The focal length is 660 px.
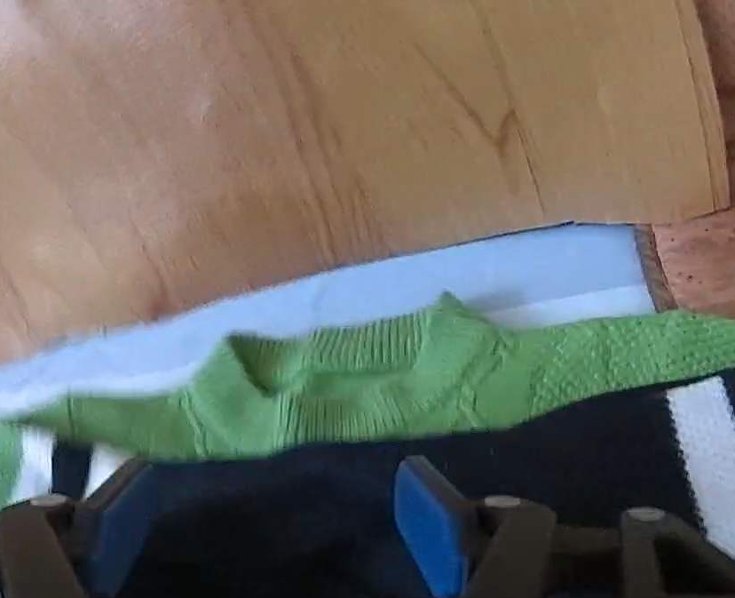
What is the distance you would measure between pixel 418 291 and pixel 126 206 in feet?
0.578

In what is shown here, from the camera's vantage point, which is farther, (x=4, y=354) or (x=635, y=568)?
(x=4, y=354)

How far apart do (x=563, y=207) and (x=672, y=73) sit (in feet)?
0.291

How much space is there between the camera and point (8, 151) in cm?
35.0

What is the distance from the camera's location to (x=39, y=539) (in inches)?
3.05

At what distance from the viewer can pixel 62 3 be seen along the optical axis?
0.980 ft

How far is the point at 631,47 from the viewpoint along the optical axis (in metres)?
0.269

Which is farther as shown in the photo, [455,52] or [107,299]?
[107,299]

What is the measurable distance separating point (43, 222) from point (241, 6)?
0.617 feet

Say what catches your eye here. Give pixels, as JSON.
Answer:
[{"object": "sweater", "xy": [339, 394]}]

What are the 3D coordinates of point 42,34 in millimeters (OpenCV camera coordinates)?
(-171, -146, 308)

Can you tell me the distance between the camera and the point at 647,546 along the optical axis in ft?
0.274

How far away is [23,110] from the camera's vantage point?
1.097 feet

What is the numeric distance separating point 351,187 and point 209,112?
0.083 m

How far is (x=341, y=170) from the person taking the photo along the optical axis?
0.338 m

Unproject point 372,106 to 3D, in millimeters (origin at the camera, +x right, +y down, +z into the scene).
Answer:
(4, -94, 315)

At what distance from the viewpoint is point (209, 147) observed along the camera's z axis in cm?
33.8

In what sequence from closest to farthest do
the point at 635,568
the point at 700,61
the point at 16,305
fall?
the point at 635,568 < the point at 700,61 < the point at 16,305
